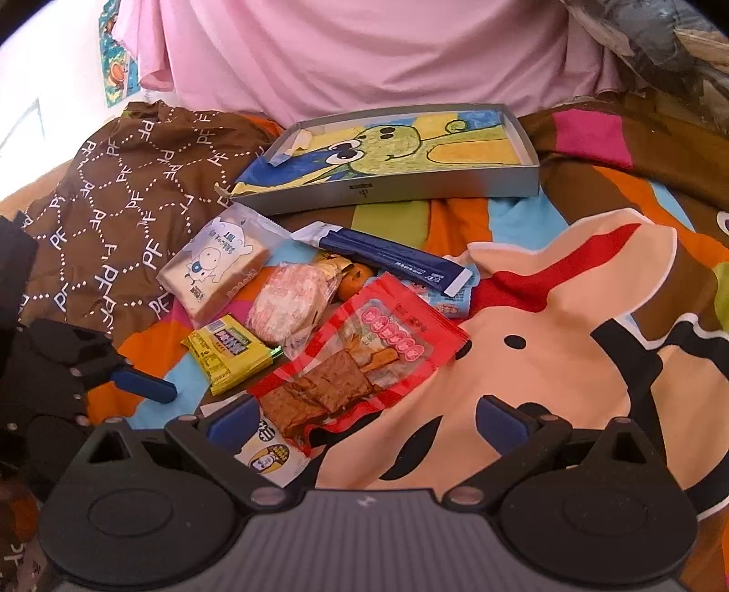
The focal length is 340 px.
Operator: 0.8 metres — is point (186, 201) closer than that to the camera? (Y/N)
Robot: Y
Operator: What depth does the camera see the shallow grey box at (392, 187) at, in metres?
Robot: 0.31 metres
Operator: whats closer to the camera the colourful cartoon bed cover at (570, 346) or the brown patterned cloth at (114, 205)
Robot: the colourful cartoon bed cover
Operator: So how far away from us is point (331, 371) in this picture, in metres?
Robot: 0.20 metres
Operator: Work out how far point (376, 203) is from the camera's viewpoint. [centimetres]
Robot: 34 centimetres
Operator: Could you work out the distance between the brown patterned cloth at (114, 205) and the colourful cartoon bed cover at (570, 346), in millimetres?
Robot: 550 millimetres
